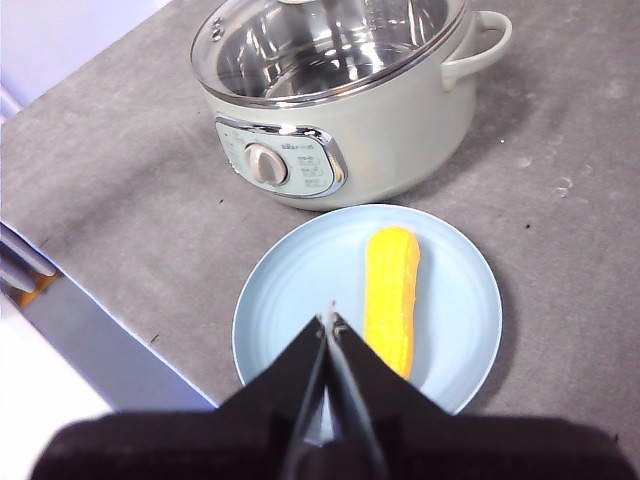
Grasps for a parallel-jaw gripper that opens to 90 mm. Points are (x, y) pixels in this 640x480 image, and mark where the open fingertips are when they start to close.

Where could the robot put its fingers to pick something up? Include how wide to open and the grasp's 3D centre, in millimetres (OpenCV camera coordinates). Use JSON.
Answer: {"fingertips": [[356, 302], [431, 299]], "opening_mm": 57, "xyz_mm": [49, 48, 342]}

